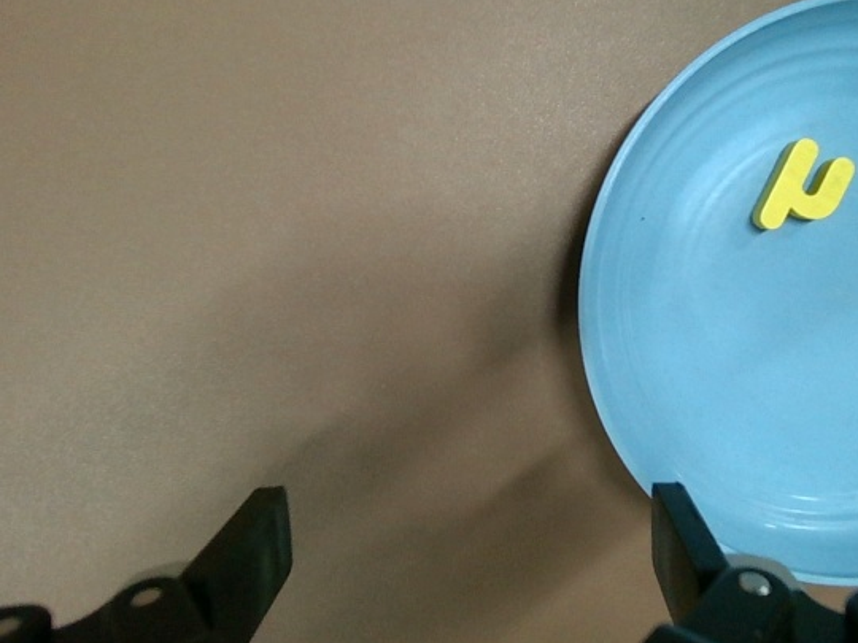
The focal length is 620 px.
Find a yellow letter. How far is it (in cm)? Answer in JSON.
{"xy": [785, 196], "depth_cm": 20.7}
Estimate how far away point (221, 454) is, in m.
0.22
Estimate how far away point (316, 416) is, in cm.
21.9
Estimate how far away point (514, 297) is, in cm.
21.8
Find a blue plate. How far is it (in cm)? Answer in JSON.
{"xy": [811, 377], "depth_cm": 22.0}
